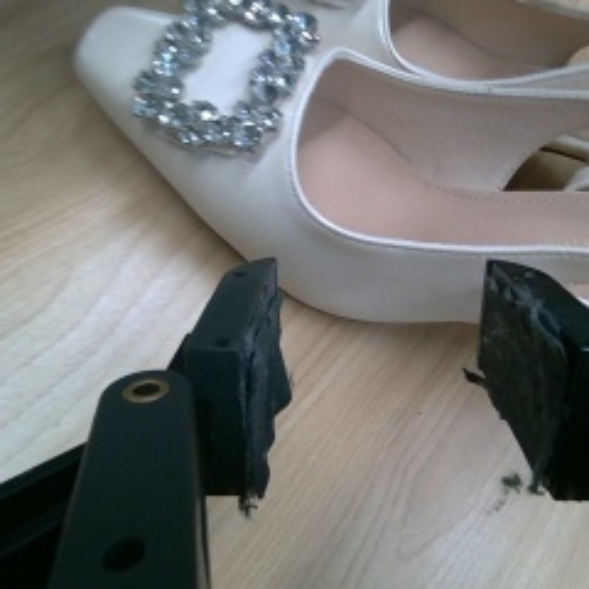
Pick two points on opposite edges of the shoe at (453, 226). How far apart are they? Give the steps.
Real span ≈ 7.6 cm
Edge pixels: (437, 320), (478, 90)
Apparent span = sqrt((478 - 437)^2 + (320 - 90)^2) = 234 px
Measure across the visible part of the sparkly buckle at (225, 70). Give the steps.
Real span ≈ 3.8 cm
Edge pixels: (162, 40), (281, 97)
Apparent span = sqrt((281 - 162)^2 + (97 - 40)^2) = 132 px
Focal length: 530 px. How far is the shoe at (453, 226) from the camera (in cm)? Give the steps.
Distance = focal length * real span / apparent span = 530 * 7.6 / 234 = 17.2 cm
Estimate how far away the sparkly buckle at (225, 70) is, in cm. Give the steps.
Distance = focal length * real span / apparent span = 530 * 3.8 / 132 = 15.3 cm
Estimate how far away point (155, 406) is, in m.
0.07
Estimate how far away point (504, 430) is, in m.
0.19
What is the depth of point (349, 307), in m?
0.17
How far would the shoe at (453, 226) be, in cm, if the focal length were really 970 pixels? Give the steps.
Distance = focal length * real span / apparent span = 970 * 7.6 / 234 = 31.5 cm
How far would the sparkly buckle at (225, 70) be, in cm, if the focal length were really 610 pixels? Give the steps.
Distance = focal length * real span / apparent span = 610 * 3.8 / 132 = 17.6 cm
